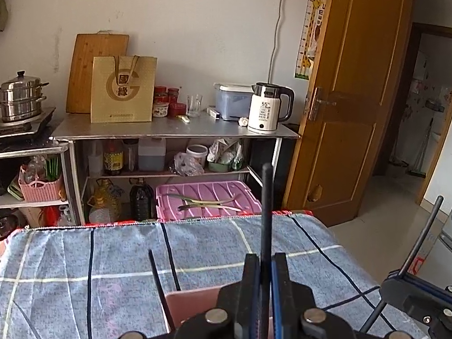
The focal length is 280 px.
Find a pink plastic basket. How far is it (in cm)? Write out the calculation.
Location: (231, 192)
Endpoints: (156, 203), (253, 195)
Size in pixels = √((253 - 156)² + (203 - 195)²) = 97 px
Actual size ≈ 53.1 cm
Distance = focal length · actual size / size in pixels = 280 · 53.1 / 97 = 153.3 cm
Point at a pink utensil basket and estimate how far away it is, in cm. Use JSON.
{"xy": [183, 303], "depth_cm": 28.4}
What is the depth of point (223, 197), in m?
1.482
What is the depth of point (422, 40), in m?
2.646
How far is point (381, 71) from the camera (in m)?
1.518
